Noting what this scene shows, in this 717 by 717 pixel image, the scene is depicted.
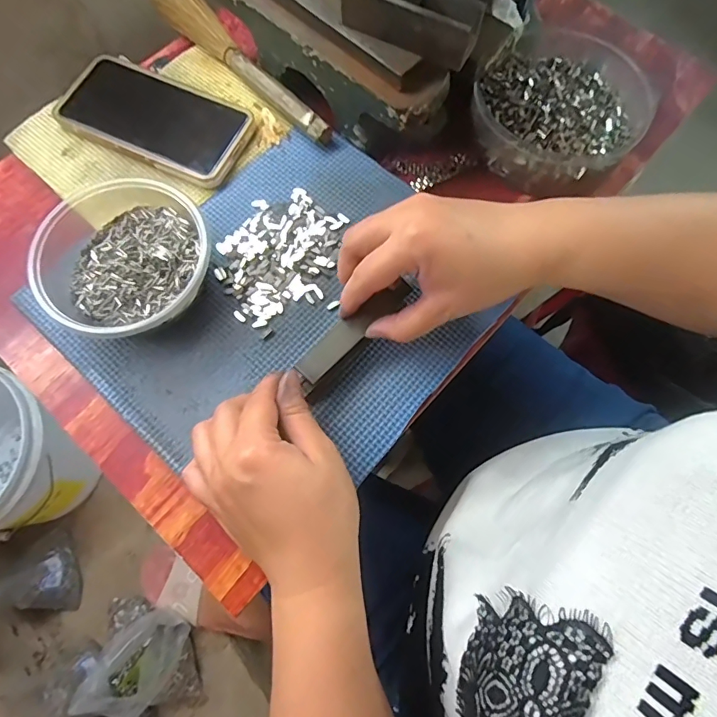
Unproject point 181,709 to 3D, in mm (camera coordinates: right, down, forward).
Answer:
(-311, 619, 827)

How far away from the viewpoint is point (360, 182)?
38.1cm

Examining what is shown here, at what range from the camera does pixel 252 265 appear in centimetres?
34.8

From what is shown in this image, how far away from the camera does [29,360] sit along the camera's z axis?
1.120 feet

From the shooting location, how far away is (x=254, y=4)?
35.4cm

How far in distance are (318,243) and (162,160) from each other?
0.471 feet

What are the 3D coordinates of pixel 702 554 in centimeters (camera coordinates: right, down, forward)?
(12.8, 7.3, 17.5)

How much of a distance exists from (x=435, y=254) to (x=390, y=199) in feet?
0.460

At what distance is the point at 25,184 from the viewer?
0.393 m

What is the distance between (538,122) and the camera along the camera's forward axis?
370 millimetres

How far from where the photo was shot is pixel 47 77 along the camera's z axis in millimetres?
528

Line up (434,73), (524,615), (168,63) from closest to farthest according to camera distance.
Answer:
(524,615)
(434,73)
(168,63)

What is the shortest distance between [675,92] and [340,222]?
33.4 cm

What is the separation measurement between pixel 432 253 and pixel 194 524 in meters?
0.228

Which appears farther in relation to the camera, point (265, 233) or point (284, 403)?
point (265, 233)

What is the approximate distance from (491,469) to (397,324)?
166 mm

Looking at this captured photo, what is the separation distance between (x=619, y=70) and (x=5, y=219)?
0.528 metres

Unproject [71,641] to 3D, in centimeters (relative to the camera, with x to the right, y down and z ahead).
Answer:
(-52.4, 51.7, 85.9)

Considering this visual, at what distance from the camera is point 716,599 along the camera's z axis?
16.5 cm

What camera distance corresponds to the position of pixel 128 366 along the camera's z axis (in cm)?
33.1

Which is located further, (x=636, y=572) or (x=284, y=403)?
(x=284, y=403)

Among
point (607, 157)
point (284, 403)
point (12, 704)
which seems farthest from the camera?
point (12, 704)
